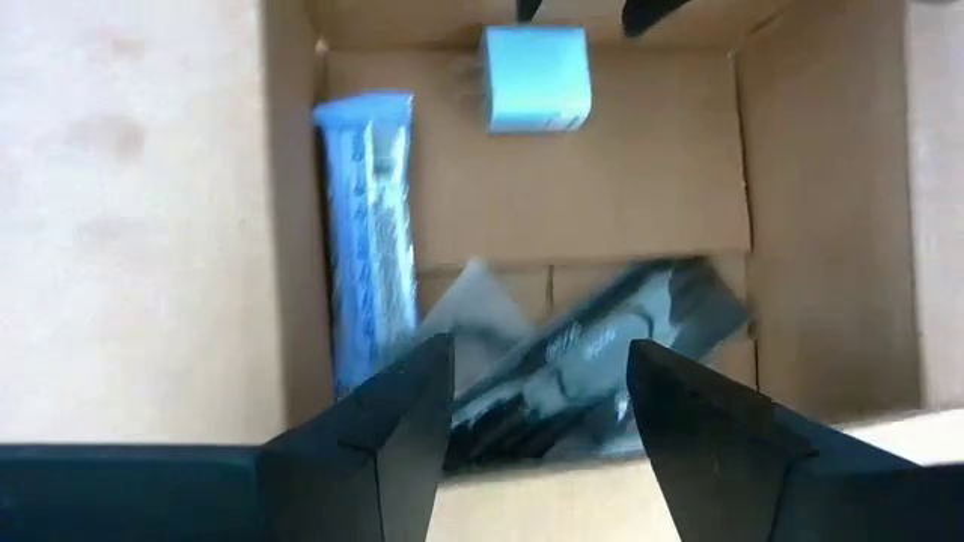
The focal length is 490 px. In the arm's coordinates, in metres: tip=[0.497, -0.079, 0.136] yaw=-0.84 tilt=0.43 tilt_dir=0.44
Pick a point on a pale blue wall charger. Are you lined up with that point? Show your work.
Pale blue wall charger: at (536, 79)
Spot straight below the gripper: (476, 333)
Gap right in the picture ≈ 0.024 m
Gap up in the picture ≈ 0.109 m
Picture right, in the arm's axes = (cos(yaw), sin(yaw)) = (cos(-0.84), sin(-0.84)) = (0.667, -0.745)
Picture up, in the arm's axes = (-sin(yaw), cos(yaw)) = (0.745, 0.667)
Move = gap right * picture right + gap up * picture up = 0.024 * (0.667, -0.745) + 0.109 * (0.745, 0.667) = (0.097, 0.055) m
Target = tip + move = (0.497, -0.079) + (0.097, 0.055) = (0.594, -0.024) m
Length of the move = sqrt(0.097^2 + 0.055^2) = 0.112 m
Lined up (within 0.02 m)? 0.112 >= 0.02, so no
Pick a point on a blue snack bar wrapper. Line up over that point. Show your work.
Blue snack bar wrapper: at (369, 226)
Spot straight below the gripper: (476, 333)
Gap right in the picture ≈ -0.046 m
Gap up in the picture ≈ 0.046 m
Picture right, in the arm's axes = (cos(yaw), sin(yaw)) = (cos(-0.84), sin(-0.84)) = (0.667, -0.745)
Picture up, in the arm's axes = (-sin(yaw), cos(yaw)) = (0.745, 0.667)
Move = gap right * picture right + gap up * picture up = -0.046 * (0.667, -0.745) + 0.046 * (0.745, 0.667) = (0.004, 0.065) m
Target = tip + move = (0.497, -0.079) + (0.004, 0.065) = (0.501, -0.014) m
Length of the move = sqrt(0.004^2 + 0.065^2) = 0.065 m
Lined up already (within 0.02 m)? 0.065 >= 0.02, so no
